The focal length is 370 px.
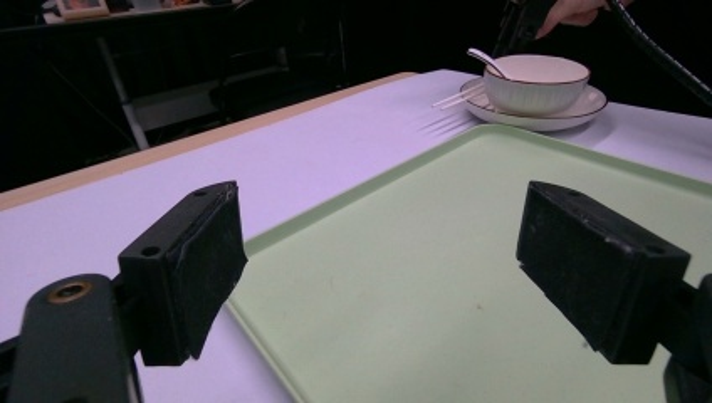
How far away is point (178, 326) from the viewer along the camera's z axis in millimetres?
70

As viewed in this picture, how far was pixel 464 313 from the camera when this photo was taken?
23.3cm

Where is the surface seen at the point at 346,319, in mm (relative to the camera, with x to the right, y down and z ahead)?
(-6, 76, 234)

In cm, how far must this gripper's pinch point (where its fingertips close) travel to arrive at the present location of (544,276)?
4.6

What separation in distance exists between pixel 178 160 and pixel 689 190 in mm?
533

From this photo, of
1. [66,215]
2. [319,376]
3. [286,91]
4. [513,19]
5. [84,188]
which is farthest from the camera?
[286,91]

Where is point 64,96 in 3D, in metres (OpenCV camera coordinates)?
(-1.170, -0.423, 1.450)

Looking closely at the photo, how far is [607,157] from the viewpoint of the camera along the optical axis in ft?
1.22

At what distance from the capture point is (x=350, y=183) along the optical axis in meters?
0.38

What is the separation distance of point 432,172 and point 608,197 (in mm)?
162

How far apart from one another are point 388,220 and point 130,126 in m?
1.59

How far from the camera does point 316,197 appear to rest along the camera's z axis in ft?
1.18

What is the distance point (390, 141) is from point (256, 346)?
0.31m

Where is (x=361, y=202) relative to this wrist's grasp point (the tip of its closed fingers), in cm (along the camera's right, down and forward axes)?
(-0.5, -0.1, 23.1)

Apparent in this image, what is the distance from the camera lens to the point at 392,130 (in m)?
0.48

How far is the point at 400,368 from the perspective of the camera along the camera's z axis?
0.20m

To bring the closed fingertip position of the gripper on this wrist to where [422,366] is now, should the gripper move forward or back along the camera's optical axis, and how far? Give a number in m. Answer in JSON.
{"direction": "forward", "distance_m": 0.093}

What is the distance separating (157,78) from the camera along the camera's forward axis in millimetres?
1569

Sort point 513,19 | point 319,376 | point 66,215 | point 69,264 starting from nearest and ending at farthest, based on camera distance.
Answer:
1. point 319,376
2. point 69,264
3. point 66,215
4. point 513,19

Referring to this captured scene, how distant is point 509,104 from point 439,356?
1.068 ft

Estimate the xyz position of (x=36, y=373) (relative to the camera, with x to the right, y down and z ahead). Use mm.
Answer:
(-43, 23, 48)

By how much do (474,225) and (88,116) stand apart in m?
1.76

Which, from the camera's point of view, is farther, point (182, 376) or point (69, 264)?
point (69, 264)

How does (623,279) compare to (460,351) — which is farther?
(460,351)

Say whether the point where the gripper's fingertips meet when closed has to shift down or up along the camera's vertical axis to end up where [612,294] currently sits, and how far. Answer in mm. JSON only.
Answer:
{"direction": "down", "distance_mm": 17}

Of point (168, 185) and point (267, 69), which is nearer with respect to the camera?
point (168, 185)

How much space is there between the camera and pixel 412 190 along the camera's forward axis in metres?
0.35
